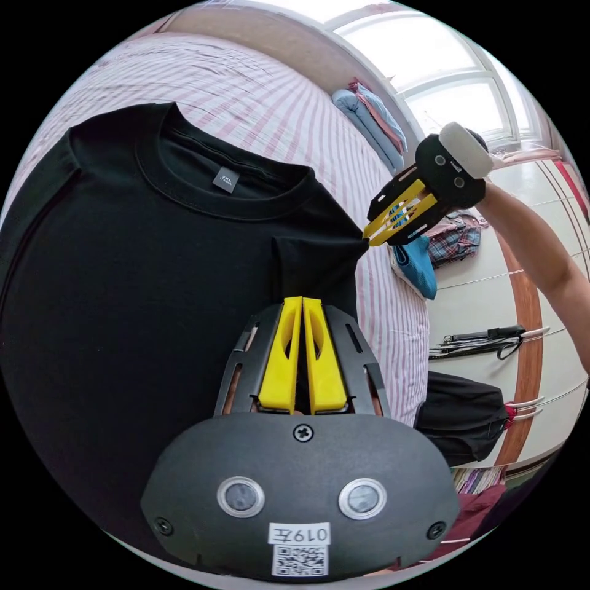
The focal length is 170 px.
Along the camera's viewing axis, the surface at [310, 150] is 0.314 metres out.
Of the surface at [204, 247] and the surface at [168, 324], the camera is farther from the surface at [204, 247].
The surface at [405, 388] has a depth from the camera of 0.423 metres.
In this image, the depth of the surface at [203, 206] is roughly 0.151 metres.
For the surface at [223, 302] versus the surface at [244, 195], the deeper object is the surface at [244, 195].
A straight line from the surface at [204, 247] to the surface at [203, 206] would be 0.048 metres long.
